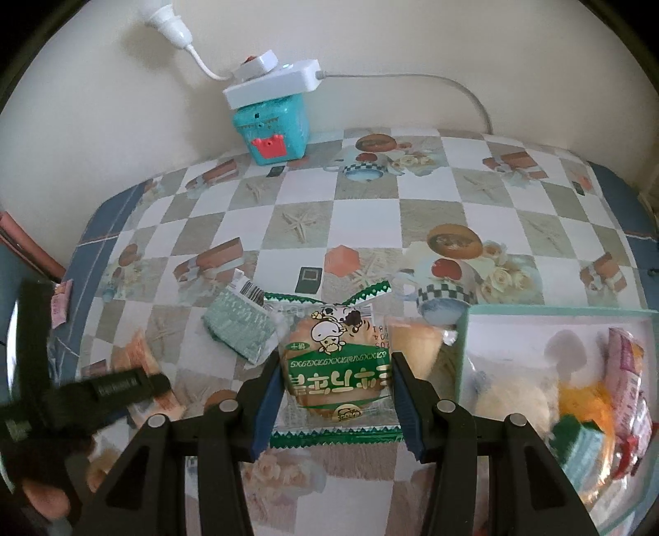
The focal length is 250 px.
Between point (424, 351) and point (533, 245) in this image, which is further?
point (533, 245)

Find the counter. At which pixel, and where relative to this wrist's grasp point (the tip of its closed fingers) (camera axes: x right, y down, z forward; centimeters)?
[363,231], offset (2.6, -9.1, 9.9)

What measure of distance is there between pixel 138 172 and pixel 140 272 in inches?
11.50

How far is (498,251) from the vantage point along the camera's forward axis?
7.71 inches

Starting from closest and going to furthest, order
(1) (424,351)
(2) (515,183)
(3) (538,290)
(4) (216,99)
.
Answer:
(1) (424,351)
(3) (538,290)
(2) (515,183)
(4) (216,99)

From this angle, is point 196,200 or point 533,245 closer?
point 533,245

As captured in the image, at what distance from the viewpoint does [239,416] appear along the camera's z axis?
7.2 cm

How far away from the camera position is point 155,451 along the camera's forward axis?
4.9 centimetres

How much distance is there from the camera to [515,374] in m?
0.147

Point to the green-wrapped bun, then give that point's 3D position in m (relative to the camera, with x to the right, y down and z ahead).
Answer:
(336, 371), at (0.001, 0.034, 0.103)

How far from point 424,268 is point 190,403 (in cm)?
23.5

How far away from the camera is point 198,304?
0.741ft

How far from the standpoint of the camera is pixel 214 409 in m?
0.071

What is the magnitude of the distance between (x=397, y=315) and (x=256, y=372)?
119 mm

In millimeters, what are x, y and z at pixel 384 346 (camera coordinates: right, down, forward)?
(22, 24, 107)

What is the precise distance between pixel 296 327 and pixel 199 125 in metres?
0.397

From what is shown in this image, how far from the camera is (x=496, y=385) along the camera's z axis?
13.5 centimetres

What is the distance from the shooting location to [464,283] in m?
0.189

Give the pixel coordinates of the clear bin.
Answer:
[466,351]

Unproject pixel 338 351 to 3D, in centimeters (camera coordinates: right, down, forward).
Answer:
(0.2, 2.6, 10.5)
